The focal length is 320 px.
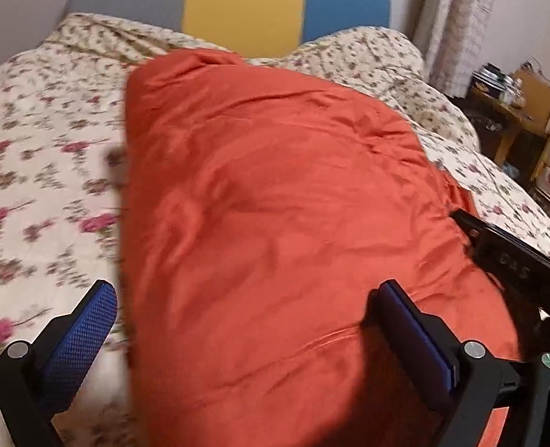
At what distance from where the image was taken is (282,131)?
0.169 m

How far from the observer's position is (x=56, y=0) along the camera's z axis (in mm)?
809

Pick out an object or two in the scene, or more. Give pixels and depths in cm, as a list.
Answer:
- orange quilted jacket (273, 212): 13.5 cm

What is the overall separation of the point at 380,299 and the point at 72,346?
10.3 cm

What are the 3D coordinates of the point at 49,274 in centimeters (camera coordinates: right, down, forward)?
(-15.5, 3.9, 17.8)

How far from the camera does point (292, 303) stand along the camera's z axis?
0.110 m

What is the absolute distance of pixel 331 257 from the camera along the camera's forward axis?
0.406 feet

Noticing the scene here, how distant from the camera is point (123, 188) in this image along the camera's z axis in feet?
0.867

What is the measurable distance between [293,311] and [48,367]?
0.080 m

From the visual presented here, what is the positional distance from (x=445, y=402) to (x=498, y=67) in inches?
88.53

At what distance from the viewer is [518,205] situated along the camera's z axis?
41.6 cm

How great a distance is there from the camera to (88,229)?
22.0cm

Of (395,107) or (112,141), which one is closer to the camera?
(112,141)

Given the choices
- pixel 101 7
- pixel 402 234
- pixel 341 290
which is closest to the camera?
pixel 341 290

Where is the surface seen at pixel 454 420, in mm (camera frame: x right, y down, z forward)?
(37, 41, 47)

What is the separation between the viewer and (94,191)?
0.251 m

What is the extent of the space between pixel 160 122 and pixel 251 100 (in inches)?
2.37

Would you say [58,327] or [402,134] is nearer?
[58,327]
